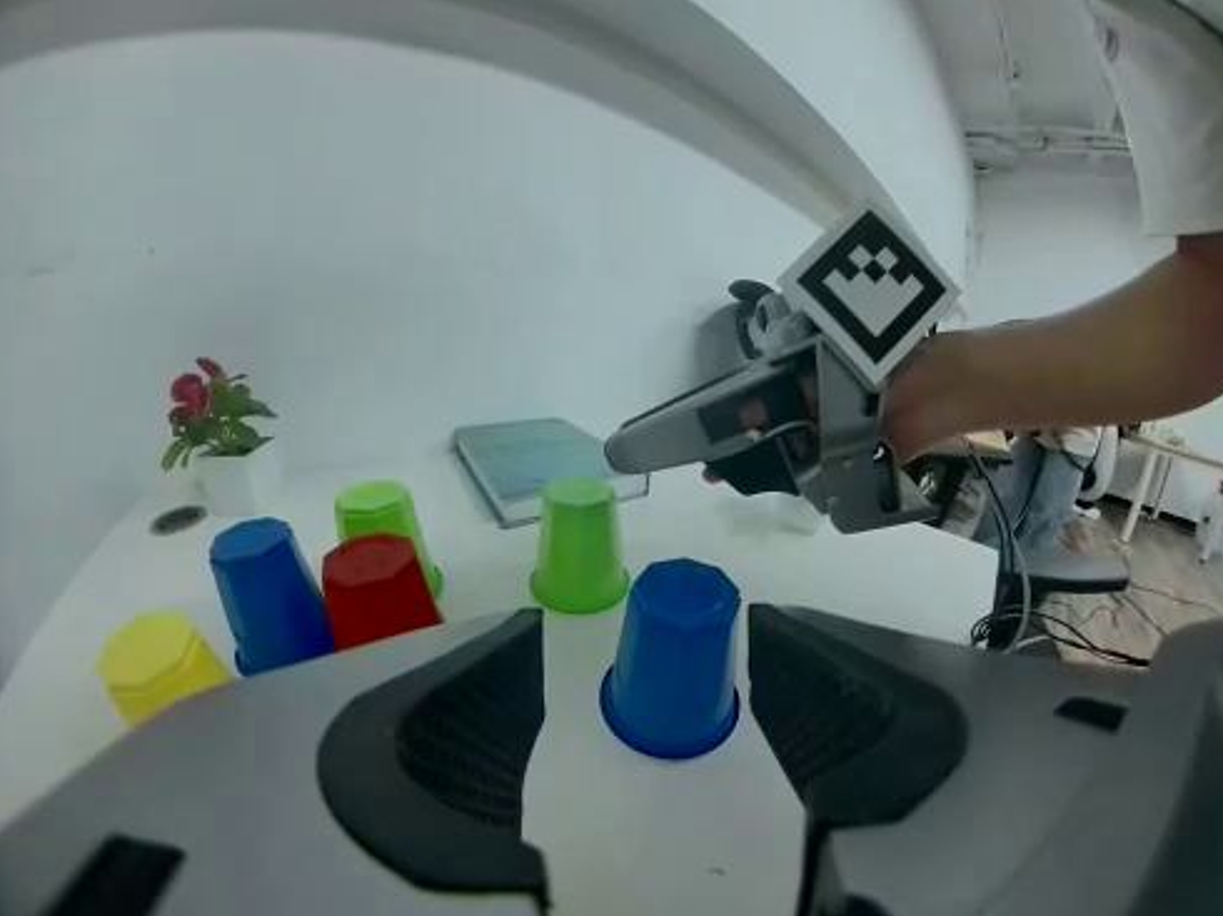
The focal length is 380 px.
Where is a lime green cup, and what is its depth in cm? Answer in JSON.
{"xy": [580, 577], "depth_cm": 23.6}
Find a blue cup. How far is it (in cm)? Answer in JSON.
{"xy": [667, 697], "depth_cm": 14.2}
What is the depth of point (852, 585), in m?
0.28
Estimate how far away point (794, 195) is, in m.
0.91
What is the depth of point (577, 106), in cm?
48.5
